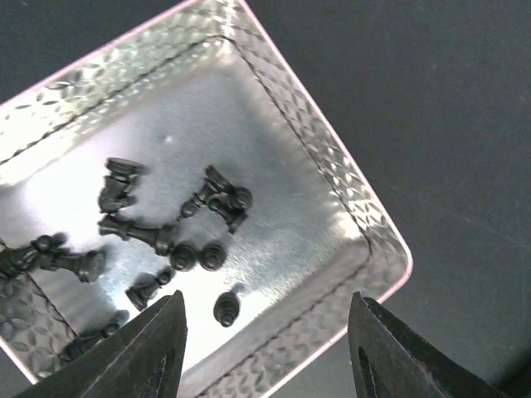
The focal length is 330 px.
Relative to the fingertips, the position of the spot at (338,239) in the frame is higher.
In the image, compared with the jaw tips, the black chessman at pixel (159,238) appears higher.
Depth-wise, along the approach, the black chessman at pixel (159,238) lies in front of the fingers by 7 cm.
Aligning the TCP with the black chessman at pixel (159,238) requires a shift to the left.
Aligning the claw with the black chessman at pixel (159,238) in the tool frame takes 6 cm left and 2 cm down.
